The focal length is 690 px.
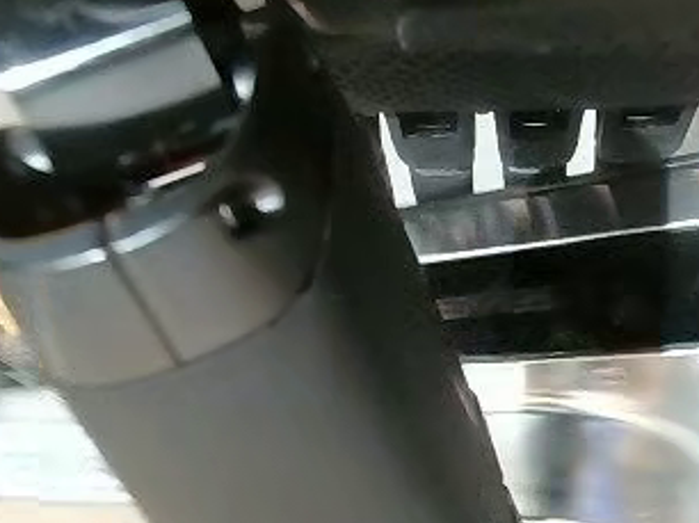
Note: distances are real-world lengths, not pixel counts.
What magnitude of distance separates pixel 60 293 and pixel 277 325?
0.017 metres

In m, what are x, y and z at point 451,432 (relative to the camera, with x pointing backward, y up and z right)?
(-0.078, -0.020, 0.012)

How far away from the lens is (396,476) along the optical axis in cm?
7.2

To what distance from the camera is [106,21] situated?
0.058 metres

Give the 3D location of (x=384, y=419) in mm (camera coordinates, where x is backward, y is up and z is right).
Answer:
(-70, -16, 3)

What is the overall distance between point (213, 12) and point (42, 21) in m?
0.012

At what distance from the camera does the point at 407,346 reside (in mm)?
72

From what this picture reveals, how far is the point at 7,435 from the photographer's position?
0.230 m

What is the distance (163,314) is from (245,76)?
20 millimetres

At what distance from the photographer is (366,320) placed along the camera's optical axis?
0.221ft

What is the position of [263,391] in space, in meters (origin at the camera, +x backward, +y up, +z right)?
(-0.063, -0.012, -0.008)

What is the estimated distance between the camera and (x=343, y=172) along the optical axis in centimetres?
6.6

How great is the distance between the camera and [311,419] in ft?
0.216

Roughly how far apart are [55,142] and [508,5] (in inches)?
1.49

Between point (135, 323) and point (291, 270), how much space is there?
0.013 metres

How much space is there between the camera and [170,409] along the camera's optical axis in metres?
0.064

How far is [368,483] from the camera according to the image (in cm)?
7.1
